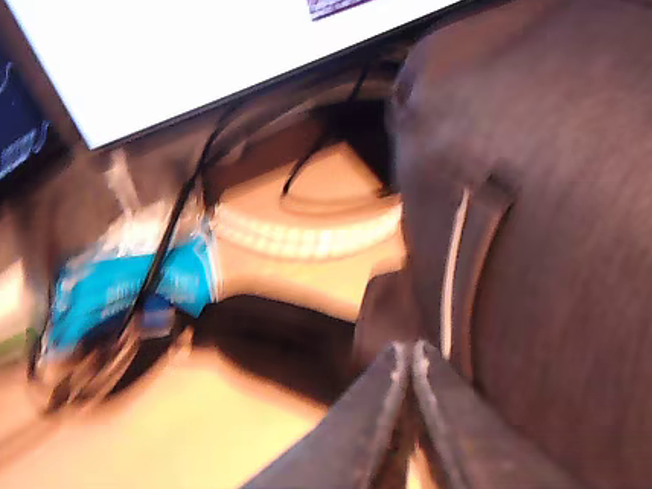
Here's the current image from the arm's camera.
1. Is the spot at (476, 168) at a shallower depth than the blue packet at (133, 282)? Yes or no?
Yes
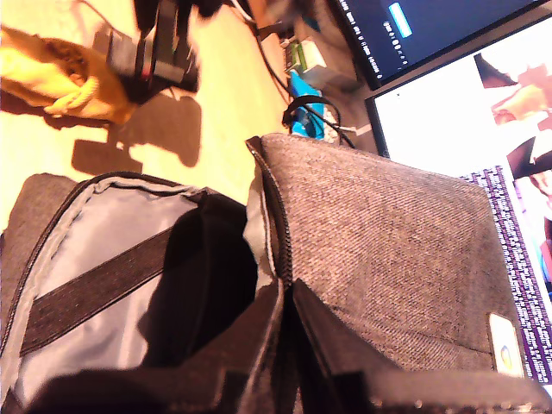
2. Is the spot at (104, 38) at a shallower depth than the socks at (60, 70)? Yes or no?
No
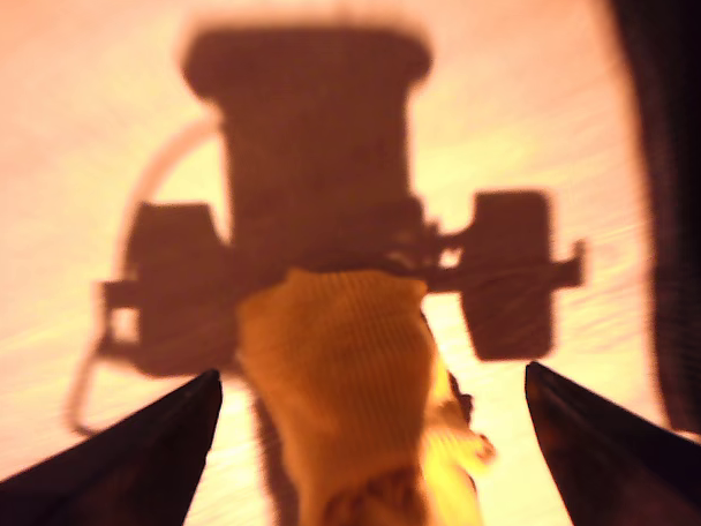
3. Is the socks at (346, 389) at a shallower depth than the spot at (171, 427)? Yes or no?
No
